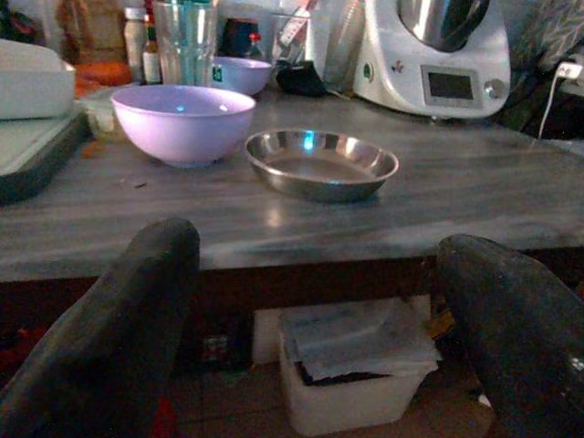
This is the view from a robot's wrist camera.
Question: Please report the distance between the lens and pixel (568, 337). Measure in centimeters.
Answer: Approximately 6.0 cm.

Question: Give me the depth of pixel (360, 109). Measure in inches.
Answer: Pixel (360, 109) sits about 28.7 in away.

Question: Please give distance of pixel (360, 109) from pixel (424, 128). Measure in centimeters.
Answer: Around 13.8 cm, point to point.

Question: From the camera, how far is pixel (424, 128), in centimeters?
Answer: That's 64.9 cm.

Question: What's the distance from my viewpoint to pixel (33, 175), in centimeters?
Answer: Estimated at 29.3 cm.

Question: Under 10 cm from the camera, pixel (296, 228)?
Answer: no

